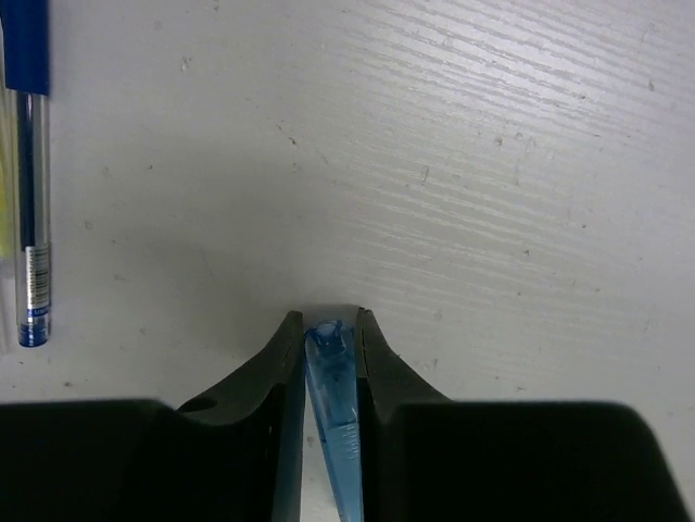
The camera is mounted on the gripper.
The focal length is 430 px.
Pixel (430, 245) appears at a camera distance of 14.5 cm.
The depth of pixel (443, 73) is 13.0 cm.
Of pixel (87, 449) and pixel (152, 79), the more remote from the camera is pixel (152, 79).
Going straight from pixel (430, 245) to pixel (152, 79) covers 10.1 cm.
The z-distance from the camera to pixel (396, 73) is 13.0 cm.
The estimated distance from pixel (87, 449) to pixel (671, 198) is 17.3 cm.
Pixel (671, 198) sits 14.3 cm from the camera.
Relative to the camera, pixel (457, 489) sits at a depth of 3.0 cm.
